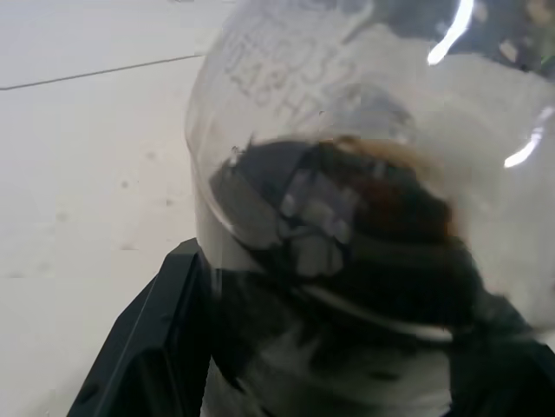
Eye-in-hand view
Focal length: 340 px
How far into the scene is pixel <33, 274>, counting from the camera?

137 mm.

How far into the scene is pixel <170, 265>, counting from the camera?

75 mm.

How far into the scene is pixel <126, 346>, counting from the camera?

61 mm.

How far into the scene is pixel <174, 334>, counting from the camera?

63 mm.

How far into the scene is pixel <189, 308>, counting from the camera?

68 mm.

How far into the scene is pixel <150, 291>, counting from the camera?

69 mm.

